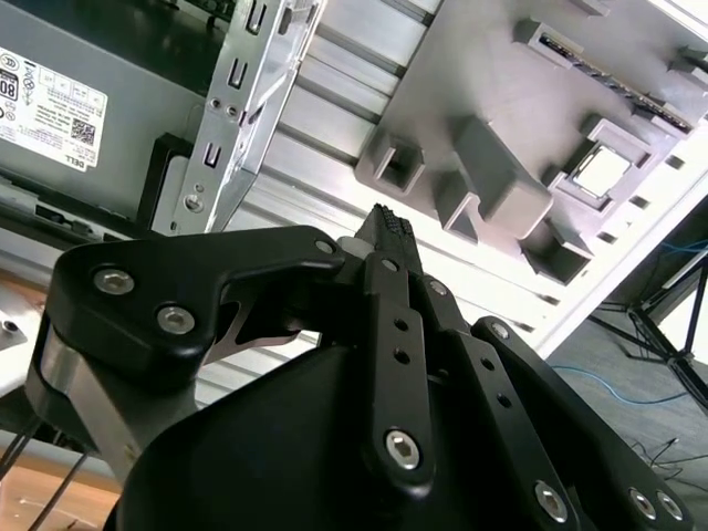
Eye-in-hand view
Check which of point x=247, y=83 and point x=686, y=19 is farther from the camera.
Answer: Point x=686, y=19
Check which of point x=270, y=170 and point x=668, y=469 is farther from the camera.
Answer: Point x=668, y=469
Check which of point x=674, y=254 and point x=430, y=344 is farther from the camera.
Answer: Point x=674, y=254
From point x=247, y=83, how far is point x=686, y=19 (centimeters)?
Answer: 31.6 centimetres
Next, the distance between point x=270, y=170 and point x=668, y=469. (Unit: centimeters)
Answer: 241.7 centimetres
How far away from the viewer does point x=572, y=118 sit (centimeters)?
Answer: 33.8 centimetres
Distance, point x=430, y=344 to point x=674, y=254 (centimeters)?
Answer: 156.1 centimetres
